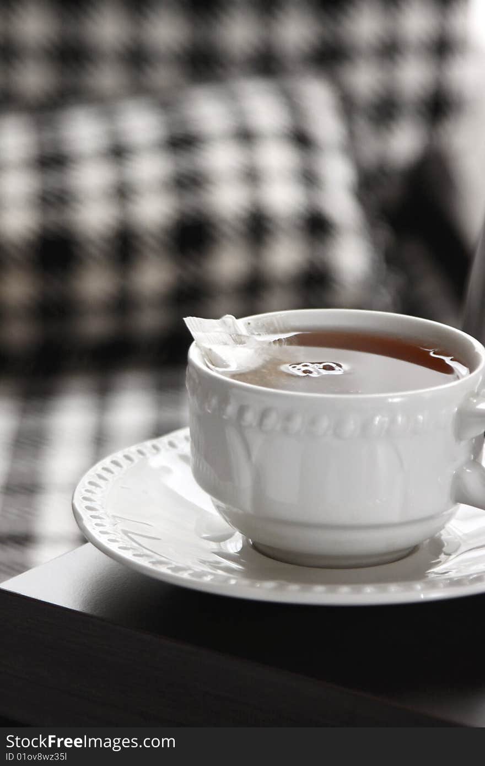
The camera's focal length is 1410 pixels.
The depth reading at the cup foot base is 0.411 meters.
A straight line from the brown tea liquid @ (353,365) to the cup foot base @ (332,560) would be 0.061 meters long.
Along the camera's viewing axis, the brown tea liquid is 0.430 meters out.
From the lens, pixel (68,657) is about 0.418 meters away.
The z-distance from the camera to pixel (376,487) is 0.398 meters.
